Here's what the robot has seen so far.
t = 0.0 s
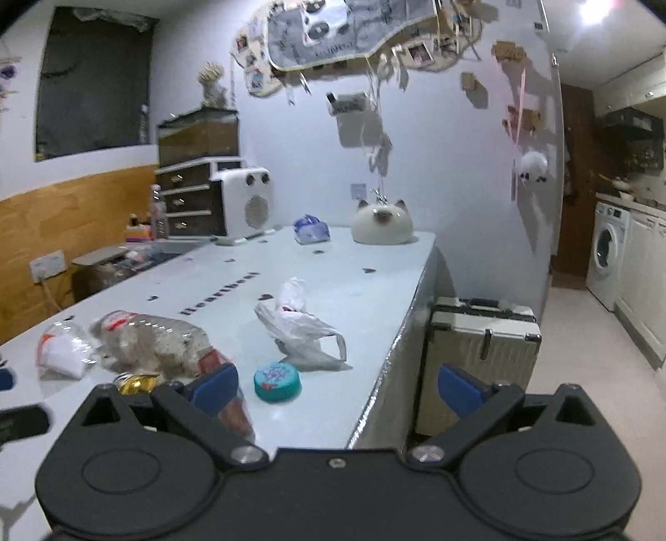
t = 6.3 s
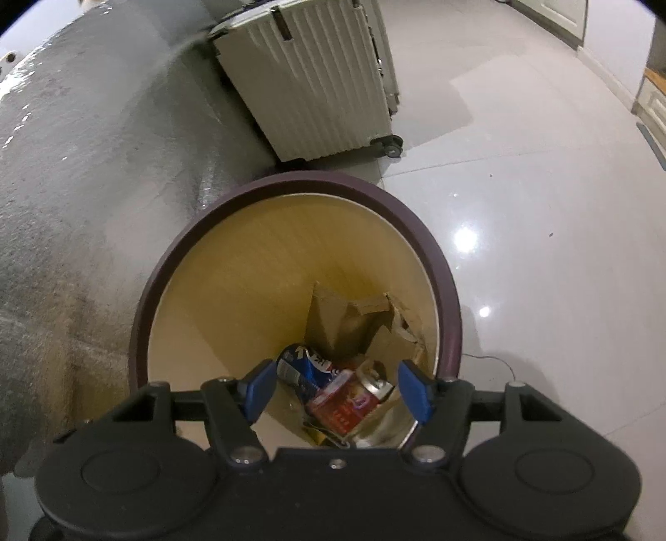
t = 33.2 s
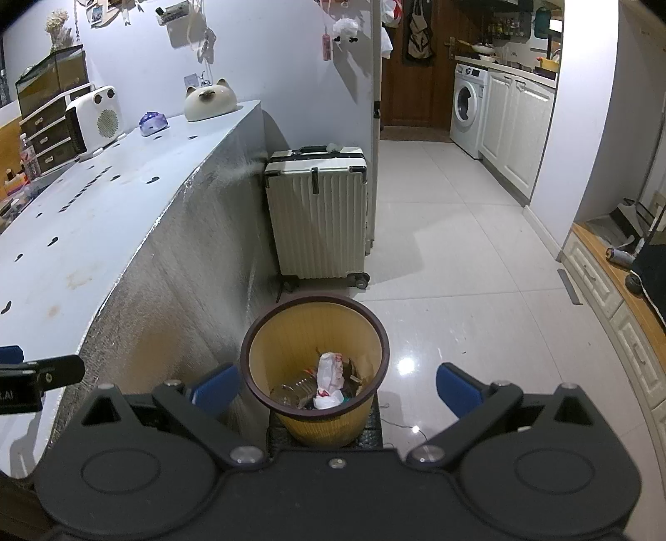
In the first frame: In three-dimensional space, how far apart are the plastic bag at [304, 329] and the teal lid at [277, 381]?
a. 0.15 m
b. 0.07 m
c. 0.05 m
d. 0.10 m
b
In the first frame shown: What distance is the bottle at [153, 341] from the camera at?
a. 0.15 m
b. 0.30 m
b
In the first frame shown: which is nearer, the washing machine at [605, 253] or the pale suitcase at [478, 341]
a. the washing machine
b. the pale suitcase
b
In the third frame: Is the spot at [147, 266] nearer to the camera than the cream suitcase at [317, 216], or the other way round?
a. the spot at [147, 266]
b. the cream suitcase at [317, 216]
a
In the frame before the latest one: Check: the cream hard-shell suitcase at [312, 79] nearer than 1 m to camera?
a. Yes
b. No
a
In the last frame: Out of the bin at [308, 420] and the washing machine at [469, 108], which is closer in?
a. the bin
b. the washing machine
a
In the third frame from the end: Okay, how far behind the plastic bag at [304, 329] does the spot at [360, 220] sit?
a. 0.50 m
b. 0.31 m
a
